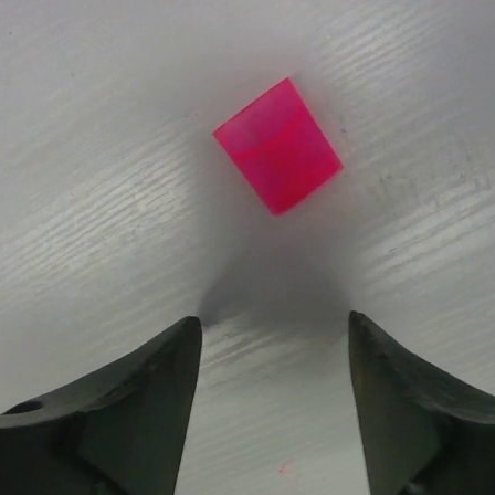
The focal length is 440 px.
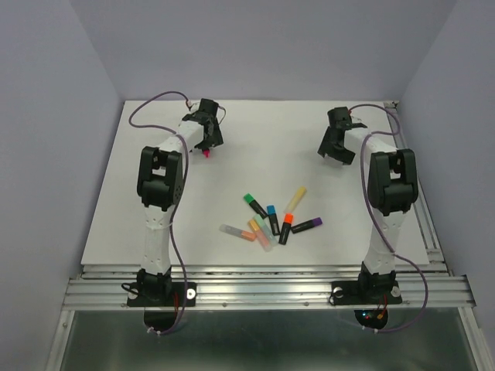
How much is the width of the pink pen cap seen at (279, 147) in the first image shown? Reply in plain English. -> About 2.6 cm, judging by the image.
